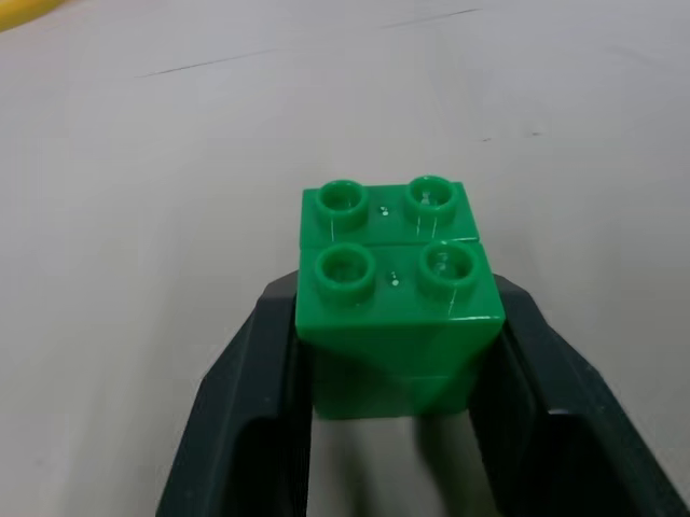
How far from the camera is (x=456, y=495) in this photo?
7.9 centimetres

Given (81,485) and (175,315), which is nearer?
(81,485)

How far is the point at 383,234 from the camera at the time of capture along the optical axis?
0.079 m

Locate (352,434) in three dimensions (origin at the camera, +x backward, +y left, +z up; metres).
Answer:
(-0.086, -0.001, -0.036)

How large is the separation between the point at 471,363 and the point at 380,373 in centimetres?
1.7

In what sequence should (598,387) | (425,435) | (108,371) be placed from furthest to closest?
(108,371) → (425,435) → (598,387)

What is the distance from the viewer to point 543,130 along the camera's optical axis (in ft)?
0.521

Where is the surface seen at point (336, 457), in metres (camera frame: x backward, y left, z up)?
(-0.084, 0.002, -0.040)

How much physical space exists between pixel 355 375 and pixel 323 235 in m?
0.027

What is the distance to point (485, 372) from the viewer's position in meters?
0.076

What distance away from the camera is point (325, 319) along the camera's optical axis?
6.7 cm

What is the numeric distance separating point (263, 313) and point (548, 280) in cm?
7.9

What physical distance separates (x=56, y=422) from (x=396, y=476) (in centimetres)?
8.0

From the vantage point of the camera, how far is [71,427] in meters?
0.098

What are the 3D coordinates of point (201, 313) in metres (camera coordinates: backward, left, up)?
(-0.115, 0.040, -0.015)

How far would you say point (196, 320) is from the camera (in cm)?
11.4

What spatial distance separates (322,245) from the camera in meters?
0.078

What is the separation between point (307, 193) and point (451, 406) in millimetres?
52

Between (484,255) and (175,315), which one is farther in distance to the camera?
(175,315)

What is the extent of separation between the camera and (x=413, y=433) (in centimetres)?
8.4

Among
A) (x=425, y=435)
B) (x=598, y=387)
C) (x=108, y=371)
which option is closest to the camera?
(x=598, y=387)

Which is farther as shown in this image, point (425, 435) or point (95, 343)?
point (95, 343)

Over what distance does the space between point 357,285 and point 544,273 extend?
7.1 centimetres
